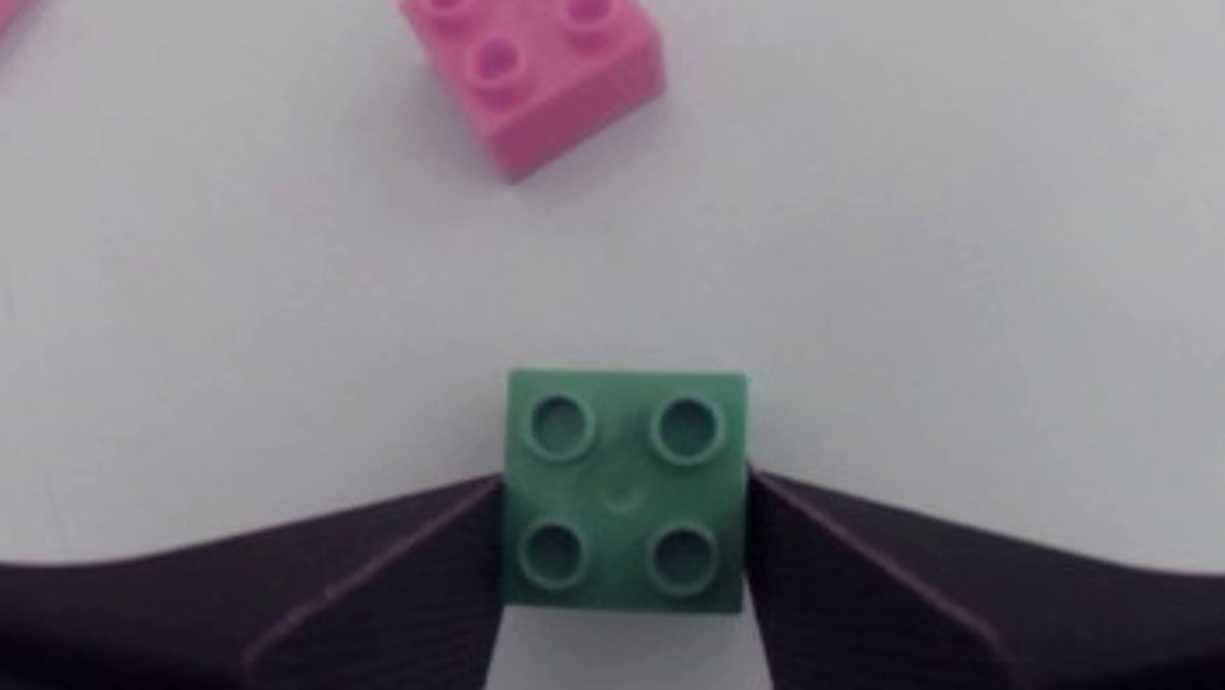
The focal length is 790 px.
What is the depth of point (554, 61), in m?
0.116
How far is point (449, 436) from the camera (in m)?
0.121
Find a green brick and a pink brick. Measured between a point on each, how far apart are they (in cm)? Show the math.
Green brick: at (631, 453), depth ≈ 9.7 cm
Pink brick: at (540, 40), depth ≈ 11.7 cm
Gap in the image plane ≈ 6.0 cm
Depth gap = 11.7 − 9.7 = 2.0 cm
Total distance = √(gap in the image plane² + depth gap²) = √(6.0² + 2.0²) = 6.3 cm
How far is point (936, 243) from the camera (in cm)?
12.2
